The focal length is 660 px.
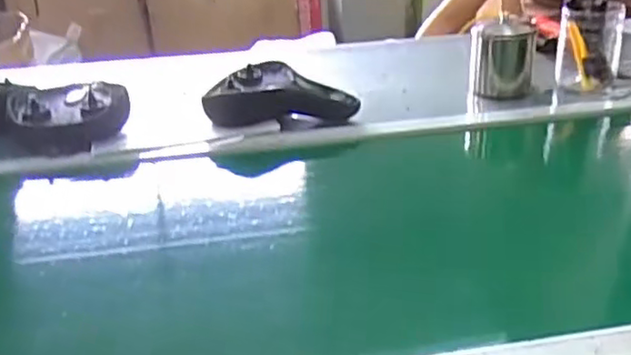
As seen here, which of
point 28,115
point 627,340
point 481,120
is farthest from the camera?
point 481,120

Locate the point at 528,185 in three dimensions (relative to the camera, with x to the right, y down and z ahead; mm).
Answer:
(430, 16, 1340)

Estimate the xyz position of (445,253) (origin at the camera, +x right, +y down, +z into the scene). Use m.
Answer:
(0.254, 0.148, 1.293)

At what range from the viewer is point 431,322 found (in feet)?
4.083

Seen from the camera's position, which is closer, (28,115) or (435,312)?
(28,115)

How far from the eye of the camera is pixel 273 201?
89.4 centimetres

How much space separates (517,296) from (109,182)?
0.809m

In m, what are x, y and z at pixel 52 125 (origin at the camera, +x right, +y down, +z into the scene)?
(-0.436, -0.087, 1.101)

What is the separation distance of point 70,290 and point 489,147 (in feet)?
2.824

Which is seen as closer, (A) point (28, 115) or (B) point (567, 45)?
(A) point (28, 115)

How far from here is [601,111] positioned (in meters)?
1.245

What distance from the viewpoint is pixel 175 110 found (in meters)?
1.596

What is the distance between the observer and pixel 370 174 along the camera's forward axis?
4.000ft

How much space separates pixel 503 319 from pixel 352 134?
0.498 metres

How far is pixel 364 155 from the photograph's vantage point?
3.995ft

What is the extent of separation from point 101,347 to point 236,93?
0.571 meters

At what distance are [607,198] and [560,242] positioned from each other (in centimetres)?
13.0

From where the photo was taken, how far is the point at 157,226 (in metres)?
0.845

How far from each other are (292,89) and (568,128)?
572 mm

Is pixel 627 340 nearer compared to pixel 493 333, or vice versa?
pixel 627 340

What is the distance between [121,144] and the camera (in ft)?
3.766

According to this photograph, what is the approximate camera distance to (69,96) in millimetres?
1202

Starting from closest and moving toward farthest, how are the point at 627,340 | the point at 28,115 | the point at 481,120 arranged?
the point at 627,340 < the point at 28,115 < the point at 481,120
